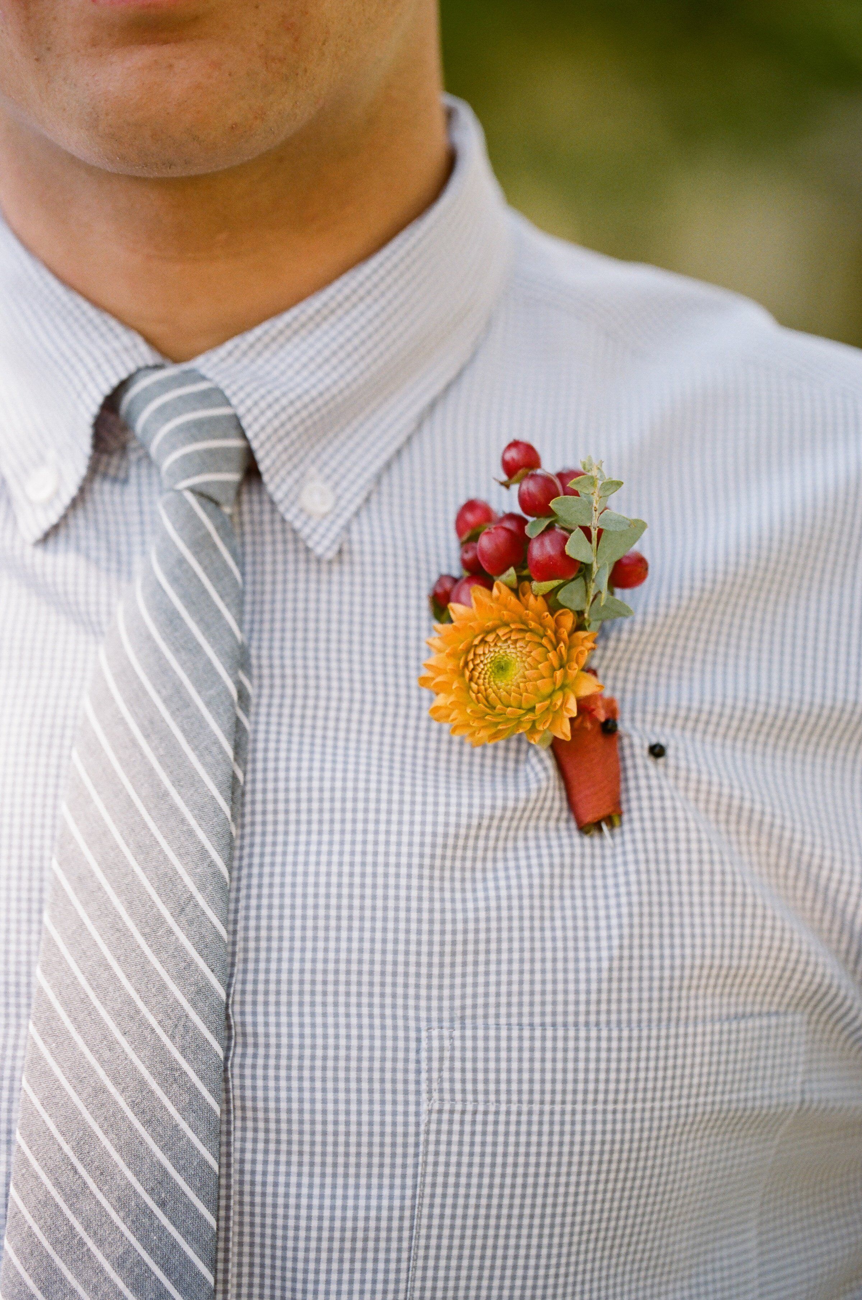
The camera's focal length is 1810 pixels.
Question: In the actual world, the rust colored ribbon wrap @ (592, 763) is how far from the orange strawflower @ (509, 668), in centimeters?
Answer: roughly 3.8 cm

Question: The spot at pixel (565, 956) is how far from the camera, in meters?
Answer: roughly 0.478 m

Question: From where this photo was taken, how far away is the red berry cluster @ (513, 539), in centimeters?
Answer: roughly 47.8 cm

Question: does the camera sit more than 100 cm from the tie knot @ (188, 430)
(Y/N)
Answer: N

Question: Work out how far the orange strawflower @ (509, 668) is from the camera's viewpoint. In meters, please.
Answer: roughly 0.471 m

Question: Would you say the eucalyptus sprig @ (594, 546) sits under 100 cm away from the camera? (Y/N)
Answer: Y

